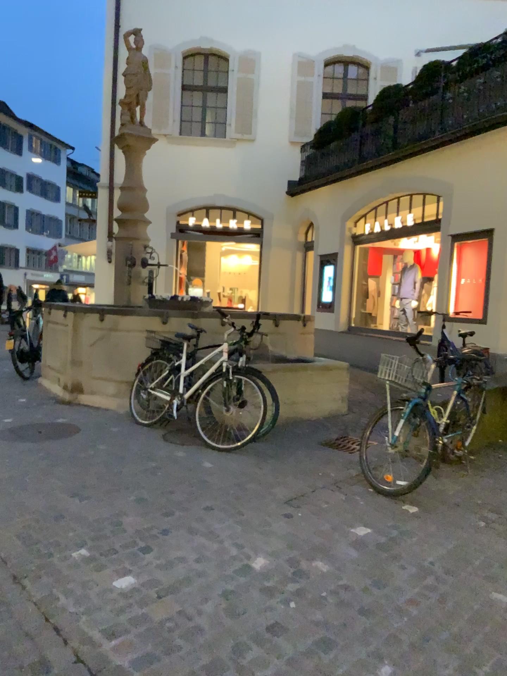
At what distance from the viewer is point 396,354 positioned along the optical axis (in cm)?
407

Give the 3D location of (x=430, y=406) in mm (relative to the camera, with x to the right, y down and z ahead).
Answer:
(1186, 507, 3756)

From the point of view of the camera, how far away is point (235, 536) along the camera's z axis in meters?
3.12

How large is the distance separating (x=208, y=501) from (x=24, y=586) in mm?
1275

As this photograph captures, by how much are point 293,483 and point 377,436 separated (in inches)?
27.0

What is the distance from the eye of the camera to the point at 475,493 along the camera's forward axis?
380cm

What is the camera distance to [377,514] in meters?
3.44

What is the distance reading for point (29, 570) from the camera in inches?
107

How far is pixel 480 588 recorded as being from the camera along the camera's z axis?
2.61m

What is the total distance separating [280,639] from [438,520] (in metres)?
1.52

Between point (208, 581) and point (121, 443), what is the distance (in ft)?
7.42

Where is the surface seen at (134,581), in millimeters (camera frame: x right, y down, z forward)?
(-550, 1169, 2631)

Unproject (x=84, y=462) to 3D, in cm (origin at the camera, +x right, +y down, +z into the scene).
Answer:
(-127, 99, 425)

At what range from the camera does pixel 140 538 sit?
306 centimetres

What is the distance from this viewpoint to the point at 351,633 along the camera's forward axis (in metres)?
2.27

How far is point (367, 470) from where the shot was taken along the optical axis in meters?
3.96

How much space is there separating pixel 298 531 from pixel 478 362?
1910mm
